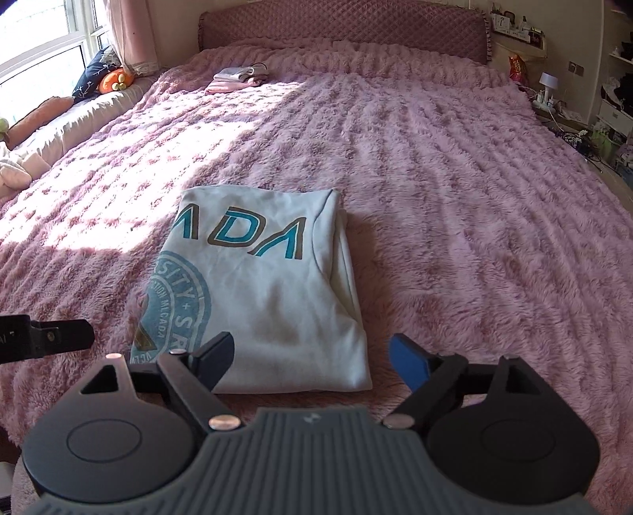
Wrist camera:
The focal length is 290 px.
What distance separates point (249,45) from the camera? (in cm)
148.0 centimetres
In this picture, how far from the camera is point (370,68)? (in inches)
49.6 inches
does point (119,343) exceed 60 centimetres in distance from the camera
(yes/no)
no
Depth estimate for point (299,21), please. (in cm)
146.8 centimetres
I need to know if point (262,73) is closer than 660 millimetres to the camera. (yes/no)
no
